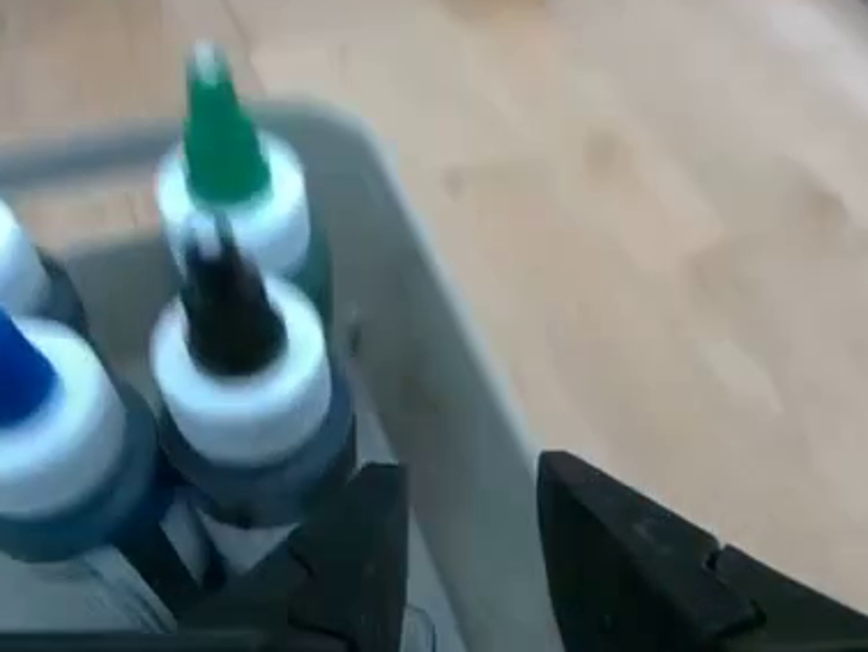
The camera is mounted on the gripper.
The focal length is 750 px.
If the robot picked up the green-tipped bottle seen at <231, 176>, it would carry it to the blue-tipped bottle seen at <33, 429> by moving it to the left in the frame.
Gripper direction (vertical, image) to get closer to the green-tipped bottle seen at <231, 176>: up.
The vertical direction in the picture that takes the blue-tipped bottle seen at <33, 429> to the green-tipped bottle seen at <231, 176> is up.
